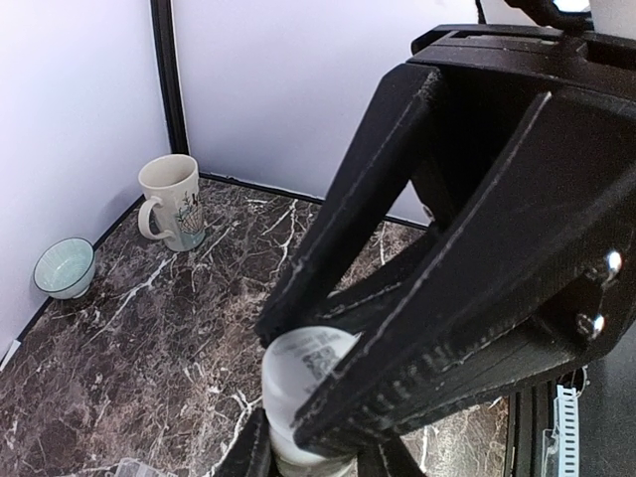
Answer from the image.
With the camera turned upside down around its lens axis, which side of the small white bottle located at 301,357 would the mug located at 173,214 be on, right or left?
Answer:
right
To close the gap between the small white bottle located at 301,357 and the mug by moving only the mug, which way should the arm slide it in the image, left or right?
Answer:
right
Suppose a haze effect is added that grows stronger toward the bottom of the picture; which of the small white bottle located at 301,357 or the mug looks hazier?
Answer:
the small white bottle
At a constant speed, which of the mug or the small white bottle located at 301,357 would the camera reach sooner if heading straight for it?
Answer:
the small white bottle
